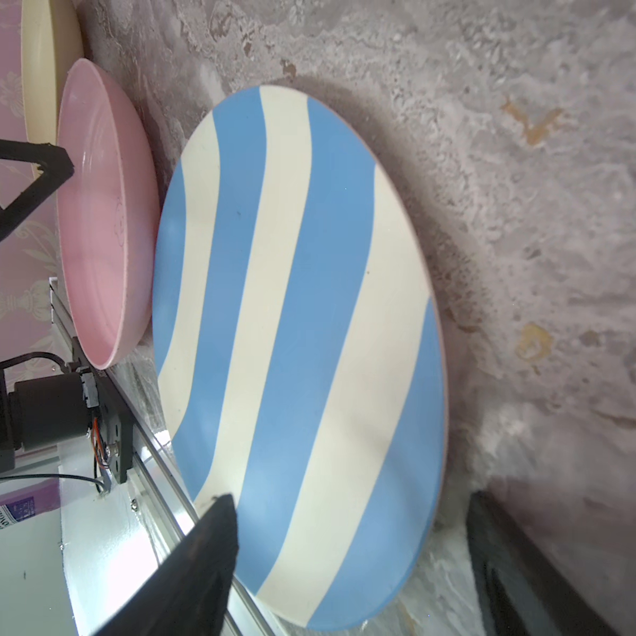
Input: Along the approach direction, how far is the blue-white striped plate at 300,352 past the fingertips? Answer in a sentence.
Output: I'd say 53 mm.
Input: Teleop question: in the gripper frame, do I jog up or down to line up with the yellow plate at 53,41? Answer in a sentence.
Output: For pointing at the yellow plate at 53,41, the required vertical shift in the tool frame is up.
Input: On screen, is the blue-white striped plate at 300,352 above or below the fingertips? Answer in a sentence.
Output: In the picture, the blue-white striped plate at 300,352 is above the fingertips.
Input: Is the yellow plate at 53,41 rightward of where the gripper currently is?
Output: no
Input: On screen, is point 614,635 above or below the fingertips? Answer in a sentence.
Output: Point 614,635 appears below the fingertips in the photo.
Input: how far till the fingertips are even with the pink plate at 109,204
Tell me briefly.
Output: Something like 234 mm.
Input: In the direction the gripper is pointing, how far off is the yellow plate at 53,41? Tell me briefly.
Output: 276 mm ahead.
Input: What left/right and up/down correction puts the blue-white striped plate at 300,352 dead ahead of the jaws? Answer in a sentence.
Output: Move the gripper 19 mm to the left and 14 mm up.
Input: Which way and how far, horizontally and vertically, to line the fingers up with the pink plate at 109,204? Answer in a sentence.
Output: It needs 199 mm to the left and 31 mm up.
